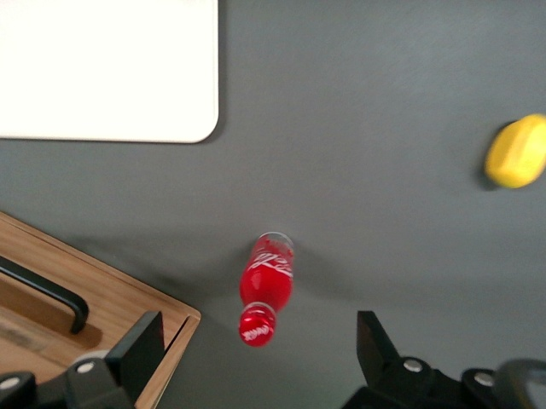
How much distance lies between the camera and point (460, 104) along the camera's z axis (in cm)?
38.2

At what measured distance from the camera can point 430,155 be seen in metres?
0.395

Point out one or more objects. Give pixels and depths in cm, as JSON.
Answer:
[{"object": "bottle", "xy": [266, 285], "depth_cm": 30.0}]

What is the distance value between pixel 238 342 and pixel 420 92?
39.8 centimetres

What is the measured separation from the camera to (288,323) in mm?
445

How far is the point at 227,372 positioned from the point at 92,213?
0.938 ft

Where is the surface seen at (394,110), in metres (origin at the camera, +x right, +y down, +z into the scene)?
(0.139, -0.112, 0.386)

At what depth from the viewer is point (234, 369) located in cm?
46.2

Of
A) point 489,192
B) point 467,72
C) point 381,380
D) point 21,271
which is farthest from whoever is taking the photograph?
point 489,192

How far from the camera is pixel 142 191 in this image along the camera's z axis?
415mm

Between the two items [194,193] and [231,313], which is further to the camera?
[231,313]

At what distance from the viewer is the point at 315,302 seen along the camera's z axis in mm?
438

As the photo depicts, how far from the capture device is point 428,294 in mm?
431

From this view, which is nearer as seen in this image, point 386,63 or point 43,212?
point 386,63

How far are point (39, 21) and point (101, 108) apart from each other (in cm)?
11.4

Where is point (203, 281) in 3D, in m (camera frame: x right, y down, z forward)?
(-0.098, 0.102, 0.438)

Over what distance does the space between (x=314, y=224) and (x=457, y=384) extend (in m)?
0.324

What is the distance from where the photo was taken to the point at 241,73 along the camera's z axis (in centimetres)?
38.2
